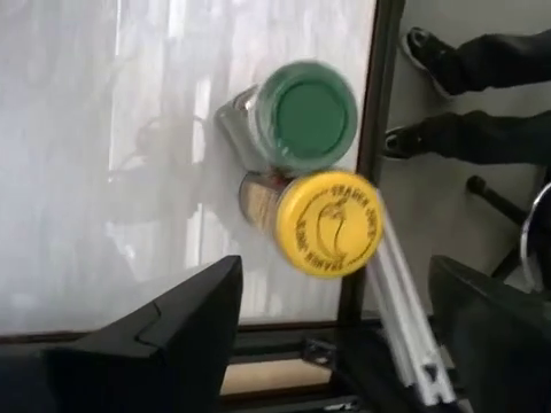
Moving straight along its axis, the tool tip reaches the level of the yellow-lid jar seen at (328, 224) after 6.1 cm.
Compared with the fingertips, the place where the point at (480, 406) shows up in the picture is lower.
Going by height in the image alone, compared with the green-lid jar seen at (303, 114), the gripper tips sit lower.
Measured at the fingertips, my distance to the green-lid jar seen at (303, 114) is 7.8 cm.
